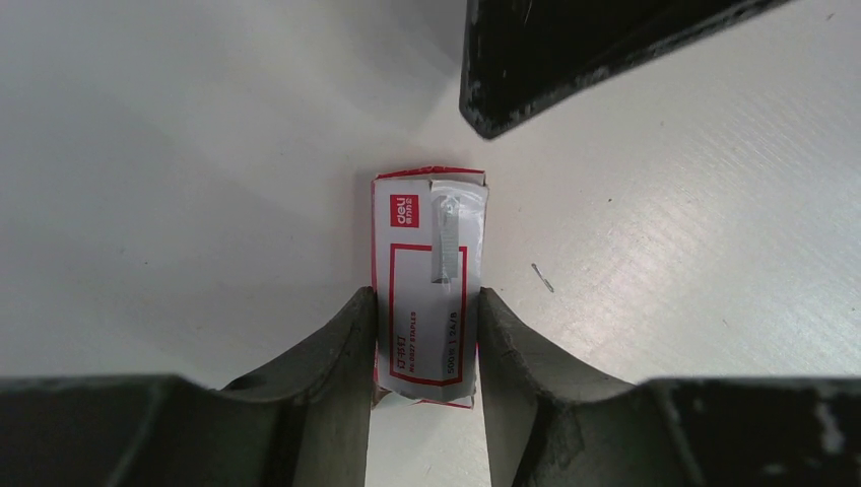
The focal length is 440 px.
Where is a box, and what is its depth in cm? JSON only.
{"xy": [428, 198], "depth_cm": 13.0}
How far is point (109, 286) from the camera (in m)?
0.151
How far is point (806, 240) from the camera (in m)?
0.155
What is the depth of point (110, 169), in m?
0.146
